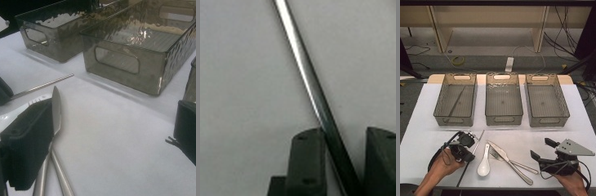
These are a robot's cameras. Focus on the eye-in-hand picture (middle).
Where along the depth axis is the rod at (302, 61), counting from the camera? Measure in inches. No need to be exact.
4 in

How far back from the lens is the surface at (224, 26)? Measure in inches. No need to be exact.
4 in

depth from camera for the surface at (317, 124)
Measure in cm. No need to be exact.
11 cm

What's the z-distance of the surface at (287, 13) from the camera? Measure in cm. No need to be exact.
11 cm

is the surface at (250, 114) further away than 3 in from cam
yes

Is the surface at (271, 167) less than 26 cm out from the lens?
yes

